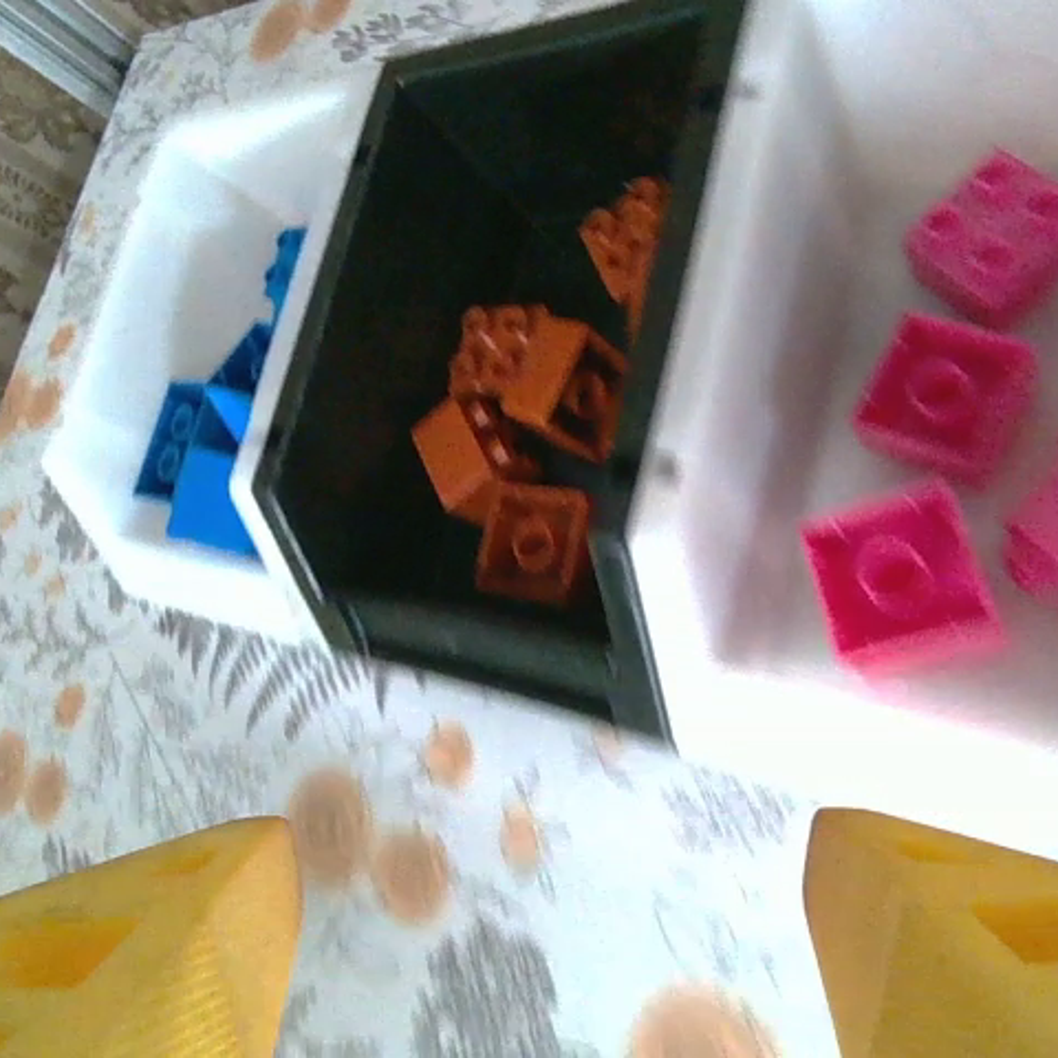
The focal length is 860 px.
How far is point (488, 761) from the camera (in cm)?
27.2
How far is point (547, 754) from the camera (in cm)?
26.1
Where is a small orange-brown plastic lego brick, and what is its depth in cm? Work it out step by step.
Position in the image: (532, 556)
Opposite edges: (526, 598), (546, 487)
Size in the image = sqrt((546 - 526)^2 + (598 - 487)^2) = 113 px
Actual size: about 3.3 cm
Depth = focal length * actual size / size in the image = 860 * 3.3 / 113 = 25.1 cm
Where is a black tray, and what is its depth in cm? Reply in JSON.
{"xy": [499, 137], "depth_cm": 27.0}
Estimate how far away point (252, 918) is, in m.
0.080
